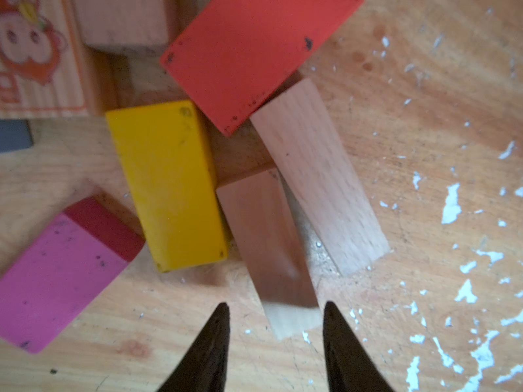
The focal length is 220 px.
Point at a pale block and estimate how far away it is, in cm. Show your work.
Pixel: (264, 237)
Opposite edges: (246, 264), (302, 243)
Size in the image = sqrt((302 - 246)**2 + (264 - 243)**2) = 60 px
Actual size ~ 2.5 cm
Depth = focal length * actual size / size in the image = 220 * 2.5 / 60 = 9.2 cm
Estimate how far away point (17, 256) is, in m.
0.095
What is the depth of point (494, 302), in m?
0.129
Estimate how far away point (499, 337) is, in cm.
13.8
